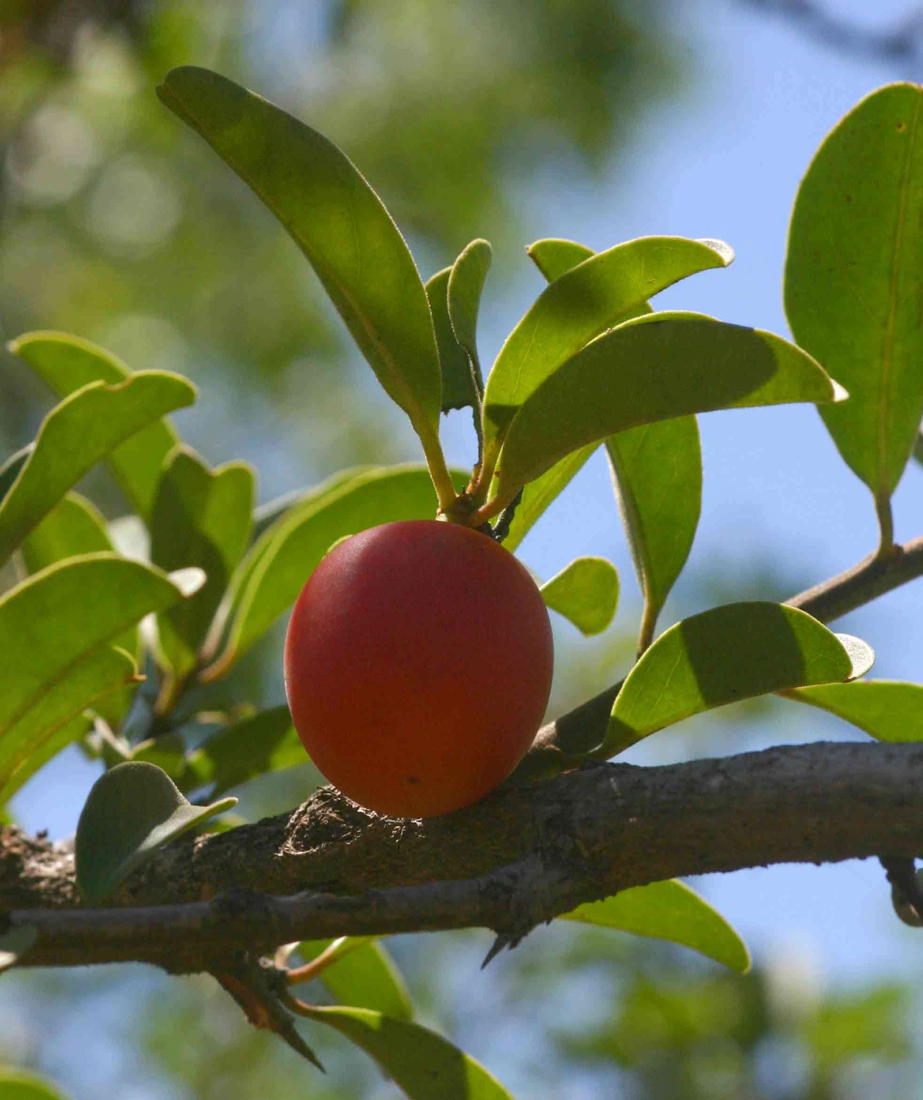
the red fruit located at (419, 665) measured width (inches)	1
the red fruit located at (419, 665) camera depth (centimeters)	17
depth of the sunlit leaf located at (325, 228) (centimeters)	18
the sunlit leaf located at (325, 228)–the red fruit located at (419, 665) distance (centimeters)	4
